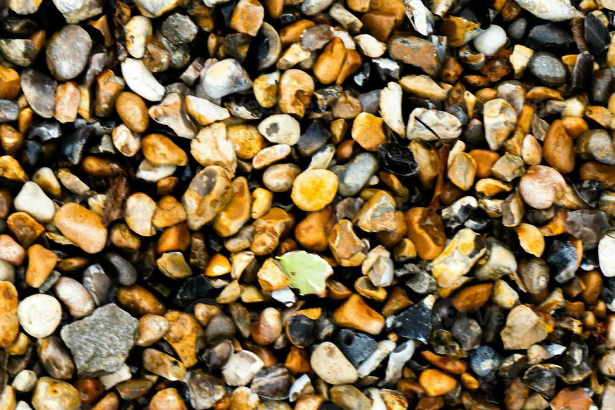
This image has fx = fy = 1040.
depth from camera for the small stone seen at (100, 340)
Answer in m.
0.410 metres

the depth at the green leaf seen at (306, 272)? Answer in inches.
16.8 inches

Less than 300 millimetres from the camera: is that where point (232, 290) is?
no

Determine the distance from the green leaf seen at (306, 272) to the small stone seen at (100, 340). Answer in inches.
3.4 inches

